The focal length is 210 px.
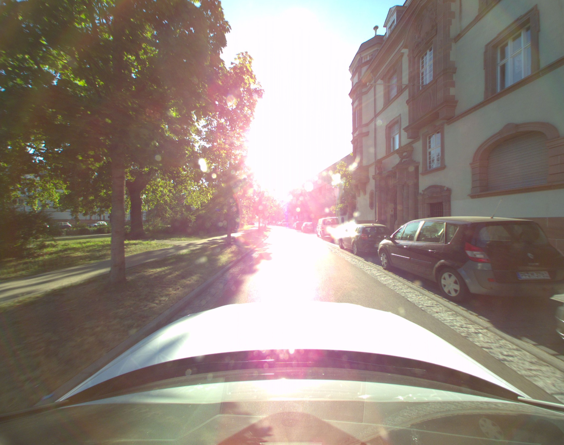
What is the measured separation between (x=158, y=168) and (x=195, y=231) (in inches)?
652

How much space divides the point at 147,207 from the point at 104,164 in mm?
19337

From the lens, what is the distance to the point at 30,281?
4843mm

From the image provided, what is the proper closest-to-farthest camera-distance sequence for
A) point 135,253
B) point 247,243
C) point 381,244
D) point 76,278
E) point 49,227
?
point 76,278 < point 381,244 < point 49,227 < point 135,253 < point 247,243

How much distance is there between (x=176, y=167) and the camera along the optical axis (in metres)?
5.01

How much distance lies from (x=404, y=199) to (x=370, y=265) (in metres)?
9.78

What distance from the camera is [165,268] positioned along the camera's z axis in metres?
6.06

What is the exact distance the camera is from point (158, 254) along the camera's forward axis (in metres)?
8.70

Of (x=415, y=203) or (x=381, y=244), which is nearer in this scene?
(x=381, y=244)

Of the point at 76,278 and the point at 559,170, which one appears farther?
the point at 559,170

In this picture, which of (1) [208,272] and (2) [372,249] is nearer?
(1) [208,272]

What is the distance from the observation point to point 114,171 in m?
4.11

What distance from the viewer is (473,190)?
33.0 feet

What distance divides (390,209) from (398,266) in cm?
1239

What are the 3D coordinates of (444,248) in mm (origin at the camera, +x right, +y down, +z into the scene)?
(3198, 545, 4248)

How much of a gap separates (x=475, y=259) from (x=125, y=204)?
664 cm

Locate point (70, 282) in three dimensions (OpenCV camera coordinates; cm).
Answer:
(-484, 136, 473)

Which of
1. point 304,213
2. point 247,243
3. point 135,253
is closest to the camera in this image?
point 135,253

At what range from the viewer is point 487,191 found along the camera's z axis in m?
9.37

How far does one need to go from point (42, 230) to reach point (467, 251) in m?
11.7

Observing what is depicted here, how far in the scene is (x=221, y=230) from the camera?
1146 inches

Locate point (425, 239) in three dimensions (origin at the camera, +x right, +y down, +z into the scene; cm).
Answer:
(340, 44, 513)

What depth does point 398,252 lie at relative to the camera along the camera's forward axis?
586 centimetres
